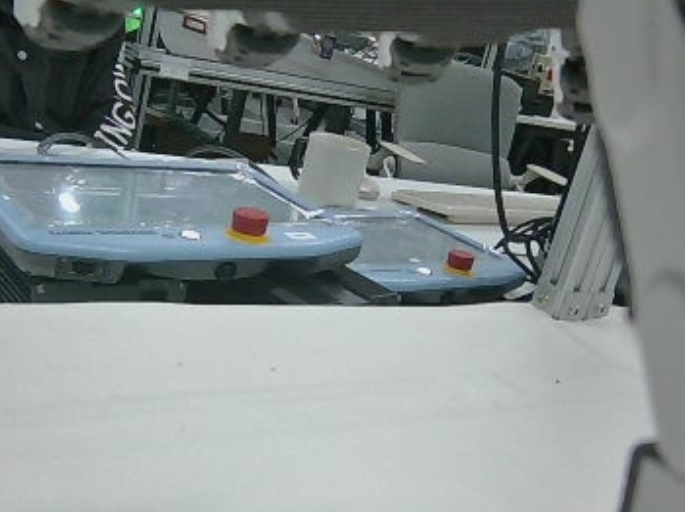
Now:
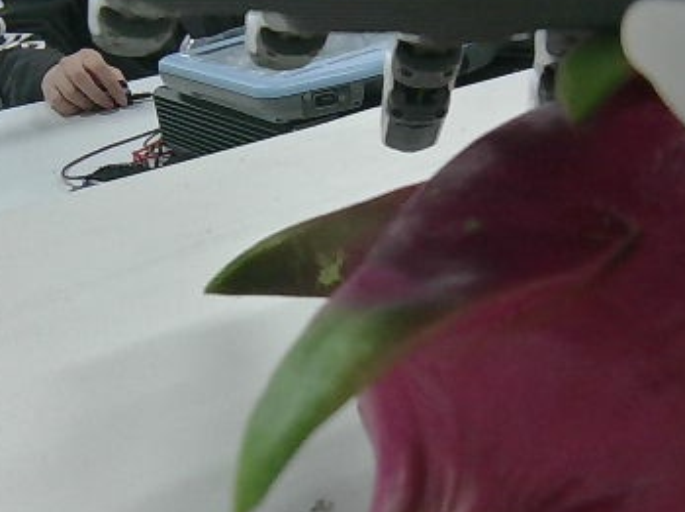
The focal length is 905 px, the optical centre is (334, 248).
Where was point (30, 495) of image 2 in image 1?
out of view
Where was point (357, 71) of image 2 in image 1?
[124, 252]
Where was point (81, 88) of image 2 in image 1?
out of view
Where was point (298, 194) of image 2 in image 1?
out of view
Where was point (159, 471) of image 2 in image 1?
out of view
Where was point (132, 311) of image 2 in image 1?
out of view
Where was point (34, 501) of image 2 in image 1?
out of view
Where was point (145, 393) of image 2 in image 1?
out of view
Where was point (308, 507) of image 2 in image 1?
out of view
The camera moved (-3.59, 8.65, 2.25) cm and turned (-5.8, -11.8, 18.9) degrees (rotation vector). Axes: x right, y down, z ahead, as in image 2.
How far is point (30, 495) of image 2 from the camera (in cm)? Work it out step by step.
In image 1: out of view, so can't triangulate
Depth by eye ≈ 24.5 cm
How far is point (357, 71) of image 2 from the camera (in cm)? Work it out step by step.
In image 1: (124, 252)
Lens distortion: small
Without the rotation = (124, 252) rotated by (5.8, 11.8, -18.9) degrees = (308, 199)
Shift in y = 199 - 71 = 128 px
Pixels from centre = 199 - 248 = -49 px
Depth = (focal length * move down - pixels from centre * move ahead) / shift = (905 * 8.65 - (-49) * 2.25) / 128 = (7828.25 - (-110.25)) / 128 = 7938.5 / 128 = 62.0 cm
